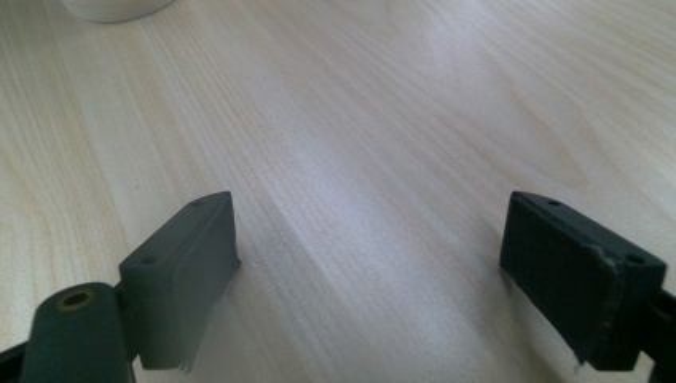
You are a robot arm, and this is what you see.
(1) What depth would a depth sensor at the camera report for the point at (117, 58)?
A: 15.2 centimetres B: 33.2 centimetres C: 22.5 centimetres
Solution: A
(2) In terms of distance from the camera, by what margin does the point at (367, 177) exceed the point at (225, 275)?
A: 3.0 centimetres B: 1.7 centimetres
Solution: A
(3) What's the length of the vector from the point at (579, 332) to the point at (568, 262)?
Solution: 1.3 centimetres
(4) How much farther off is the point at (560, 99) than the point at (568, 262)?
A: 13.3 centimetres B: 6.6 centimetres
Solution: B
